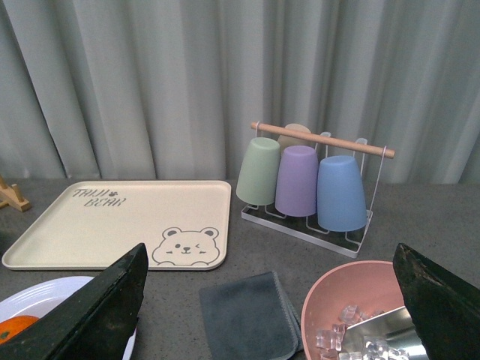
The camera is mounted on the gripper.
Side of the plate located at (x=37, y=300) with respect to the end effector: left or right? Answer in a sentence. I'm going with left.
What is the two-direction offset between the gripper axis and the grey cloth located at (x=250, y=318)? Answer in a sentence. Shift 0.2 inches right and 11.2 inches down.
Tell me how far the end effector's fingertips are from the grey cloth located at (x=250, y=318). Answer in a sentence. Distance is 13.3 inches.
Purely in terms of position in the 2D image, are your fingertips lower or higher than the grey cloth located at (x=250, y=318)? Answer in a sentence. In the 2D image, the fingertips appear higher than the grey cloth located at (x=250, y=318).
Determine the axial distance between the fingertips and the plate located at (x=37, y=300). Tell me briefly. Roughly 7.7 inches.
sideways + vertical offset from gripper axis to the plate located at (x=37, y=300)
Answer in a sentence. It's 11.4 inches left and 10.9 inches down in the gripper's frame.
